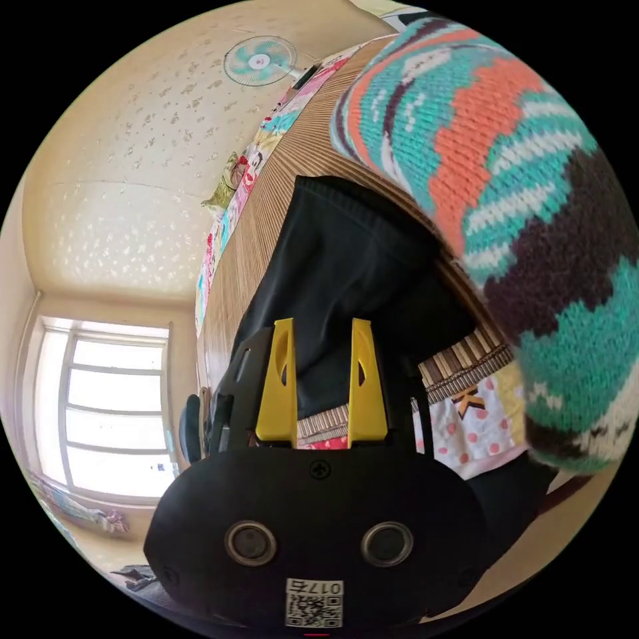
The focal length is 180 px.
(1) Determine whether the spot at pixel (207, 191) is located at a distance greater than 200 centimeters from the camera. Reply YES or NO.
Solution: NO
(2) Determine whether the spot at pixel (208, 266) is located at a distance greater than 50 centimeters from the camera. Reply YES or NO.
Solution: YES
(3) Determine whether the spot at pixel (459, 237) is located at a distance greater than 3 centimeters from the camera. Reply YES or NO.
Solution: YES
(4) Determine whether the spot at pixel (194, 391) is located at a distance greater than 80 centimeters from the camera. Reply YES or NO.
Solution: YES
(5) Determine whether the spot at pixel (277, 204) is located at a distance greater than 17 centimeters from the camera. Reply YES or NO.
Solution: YES
